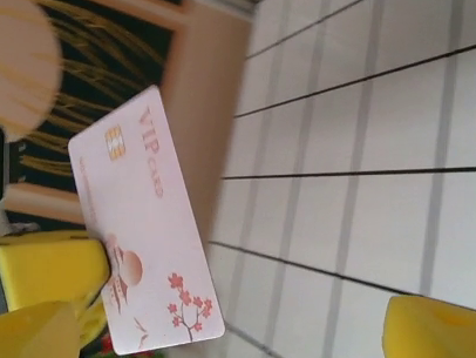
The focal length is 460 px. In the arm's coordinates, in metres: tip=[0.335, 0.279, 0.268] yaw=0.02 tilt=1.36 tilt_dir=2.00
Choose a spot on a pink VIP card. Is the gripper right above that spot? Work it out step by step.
Pink VIP card: pixel (158, 292)
Going straight down, the gripper lands: right of the image
Error right in the image ≈ -0.064 m
Error up in the image ≈ 0.028 m
Image right, in the arm's axes = (cos(yaw), sin(yaw)) = (cos(0.02), sin(0.02)) = (1.000, 0.020)
Image up, in the arm's axes = (-sin(yaw), cos(yaw)) = (-0.020, 1.000)
Move = error right * image right + error up * image up = -0.064 * (1.000, 0.020) + 0.028 * (-0.020, 1.000) = (-0.065, 0.027) m
New position = tip + move = (0.335, 0.279) + (-0.065, 0.027) = (0.270, 0.306) m
Length of the move = sqrt((-0.065)^2 + 0.027^2) = 0.070 m
Lined up (within 0.02 m)? 0.070 >= 0.02, so no
